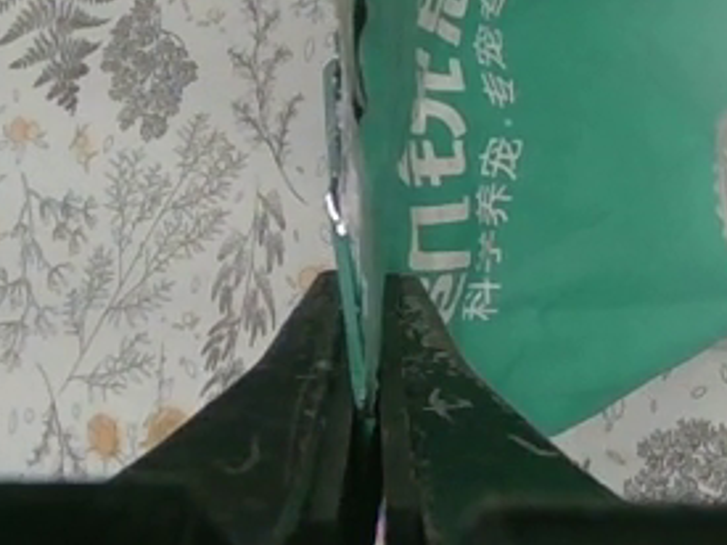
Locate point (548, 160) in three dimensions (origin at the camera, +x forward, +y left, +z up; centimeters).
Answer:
(18.2, -3.0, 1.8)

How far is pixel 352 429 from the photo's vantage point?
9.8 centimetres

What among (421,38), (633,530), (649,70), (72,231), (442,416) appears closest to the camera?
(633,530)

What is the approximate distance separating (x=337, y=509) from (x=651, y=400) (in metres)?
0.384

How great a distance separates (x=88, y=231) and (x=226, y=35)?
4.79 inches

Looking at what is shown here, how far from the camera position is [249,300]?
0.531 m

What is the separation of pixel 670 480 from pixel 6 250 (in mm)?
353

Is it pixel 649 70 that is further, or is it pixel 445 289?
pixel 649 70

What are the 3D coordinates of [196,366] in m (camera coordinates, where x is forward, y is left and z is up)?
(0.542, 0.078, -0.043)

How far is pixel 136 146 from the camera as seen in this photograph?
56.4cm

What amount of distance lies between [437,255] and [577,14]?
52 mm

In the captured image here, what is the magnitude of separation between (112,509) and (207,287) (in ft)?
1.676

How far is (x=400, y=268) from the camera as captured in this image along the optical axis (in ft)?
0.504

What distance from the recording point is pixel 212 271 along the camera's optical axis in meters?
0.541

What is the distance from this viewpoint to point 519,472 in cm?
8.6

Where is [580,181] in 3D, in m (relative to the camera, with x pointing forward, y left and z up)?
(0.186, -0.036, 0.015)

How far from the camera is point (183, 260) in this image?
1.798 ft

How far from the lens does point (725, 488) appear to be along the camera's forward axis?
0.434 meters

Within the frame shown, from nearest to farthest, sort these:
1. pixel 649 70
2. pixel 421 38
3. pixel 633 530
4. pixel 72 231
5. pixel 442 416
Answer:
pixel 633 530 < pixel 442 416 < pixel 421 38 < pixel 649 70 < pixel 72 231

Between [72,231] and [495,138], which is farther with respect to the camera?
[72,231]

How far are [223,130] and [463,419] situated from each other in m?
0.458

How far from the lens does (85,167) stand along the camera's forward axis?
1.894 feet

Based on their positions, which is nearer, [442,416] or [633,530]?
[633,530]
